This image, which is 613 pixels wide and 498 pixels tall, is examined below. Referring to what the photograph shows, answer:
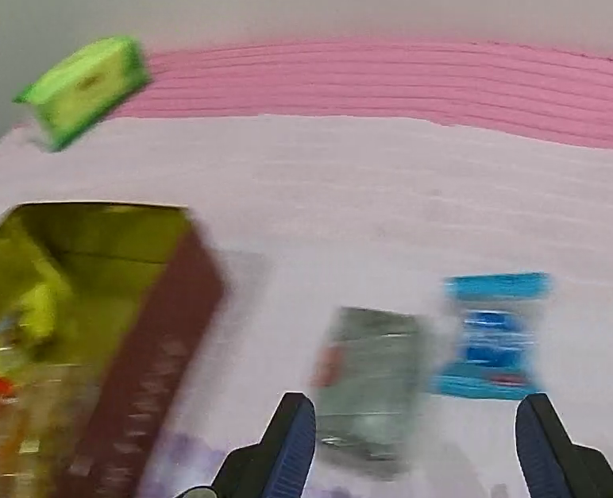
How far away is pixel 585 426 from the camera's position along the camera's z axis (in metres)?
0.156

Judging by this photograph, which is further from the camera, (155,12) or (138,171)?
(155,12)

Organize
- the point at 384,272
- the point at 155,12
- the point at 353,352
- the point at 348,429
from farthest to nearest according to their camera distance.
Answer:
the point at 155,12
the point at 384,272
the point at 353,352
the point at 348,429

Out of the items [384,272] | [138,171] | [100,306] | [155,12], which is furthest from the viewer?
[155,12]

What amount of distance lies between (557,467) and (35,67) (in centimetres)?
87.4

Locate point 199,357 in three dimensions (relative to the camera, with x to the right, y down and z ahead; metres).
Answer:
(-0.053, 0.051, 0.229)

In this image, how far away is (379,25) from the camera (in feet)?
1.413

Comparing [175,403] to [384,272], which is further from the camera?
[384,272]

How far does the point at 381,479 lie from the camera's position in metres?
0.167

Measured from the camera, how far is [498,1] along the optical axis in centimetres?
36.1

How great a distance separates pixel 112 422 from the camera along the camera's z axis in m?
0.174

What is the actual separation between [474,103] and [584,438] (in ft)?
0.819

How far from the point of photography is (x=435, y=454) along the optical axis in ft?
0.553

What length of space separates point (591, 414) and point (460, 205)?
13.5cm

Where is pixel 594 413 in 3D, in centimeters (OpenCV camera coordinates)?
(11.0, 6.4, 15.9)

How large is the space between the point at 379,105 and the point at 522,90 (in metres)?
0.109

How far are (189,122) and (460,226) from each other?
262 millimetres

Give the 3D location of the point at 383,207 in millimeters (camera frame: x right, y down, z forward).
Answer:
(42, -23, 270)

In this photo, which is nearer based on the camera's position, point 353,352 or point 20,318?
point 353,352

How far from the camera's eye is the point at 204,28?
0.520 meters

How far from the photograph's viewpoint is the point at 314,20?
456 mm

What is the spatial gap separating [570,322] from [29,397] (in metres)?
0.249

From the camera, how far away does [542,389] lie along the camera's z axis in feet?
0.566
